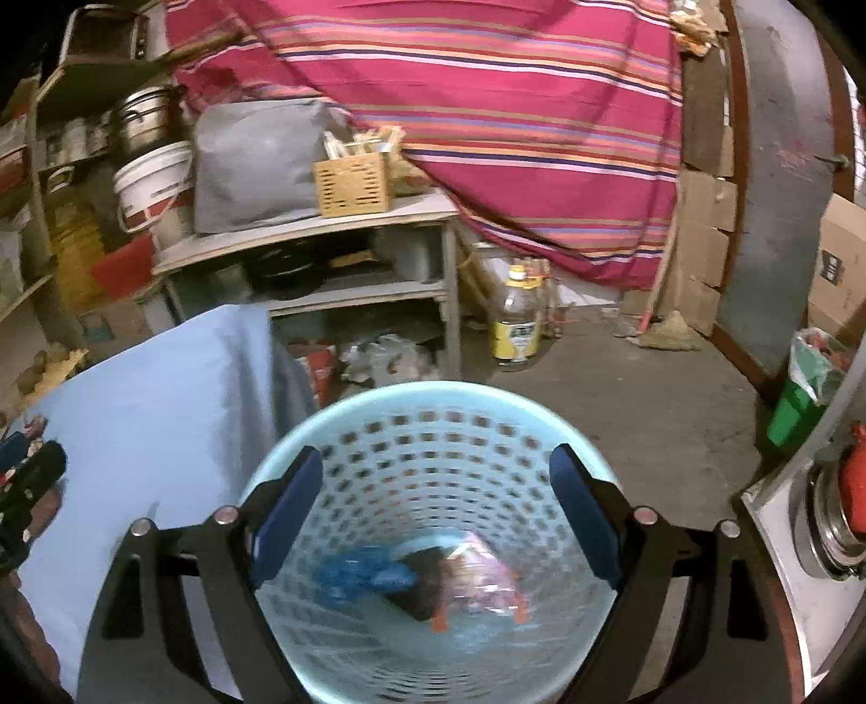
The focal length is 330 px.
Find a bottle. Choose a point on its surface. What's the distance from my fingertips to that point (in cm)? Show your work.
Where the fingertips would meet: pixel (437, 447), depth ≈ 12.9 cm
Bottle: pixel (515, 326), depth ≈ 98.5 cm
Forward = object depth − fingertip depth = 98.5 − 12.9 = 85.6 cm
Right of the fingertips ≈ 24.4 cm
Down from the fingertips ≈ -12.5 cm
Total distance = √(forward² + right² + down²) = √(85.6² + 24.4² + (-12.5)²) = 89.9 cm
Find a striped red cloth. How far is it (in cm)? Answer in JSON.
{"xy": [542, 111], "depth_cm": 79.8}
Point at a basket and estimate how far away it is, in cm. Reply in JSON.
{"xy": [350, 184], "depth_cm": 62.0}
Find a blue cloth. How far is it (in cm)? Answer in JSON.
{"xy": [163, 431], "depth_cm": 26.3}
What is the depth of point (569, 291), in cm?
131.8
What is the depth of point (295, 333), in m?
0.984
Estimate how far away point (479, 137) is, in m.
0.843
